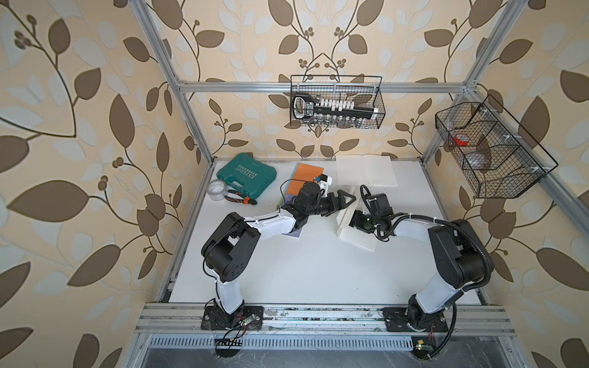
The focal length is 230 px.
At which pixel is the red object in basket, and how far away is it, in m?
(460, 139), 0.825 m
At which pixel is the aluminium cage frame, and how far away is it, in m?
(563, 193), 0.574 m
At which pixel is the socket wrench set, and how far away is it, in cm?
(317, 112), 87.3 cm
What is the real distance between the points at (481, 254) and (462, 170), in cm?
42.2
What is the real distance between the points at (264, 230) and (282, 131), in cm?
68.5
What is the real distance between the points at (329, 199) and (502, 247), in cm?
63.4
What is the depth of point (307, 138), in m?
1.163
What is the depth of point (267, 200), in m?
1.077
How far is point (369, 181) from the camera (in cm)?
113.5
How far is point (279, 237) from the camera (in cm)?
93.8
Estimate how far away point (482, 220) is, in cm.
87.9
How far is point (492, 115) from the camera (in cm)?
78.4
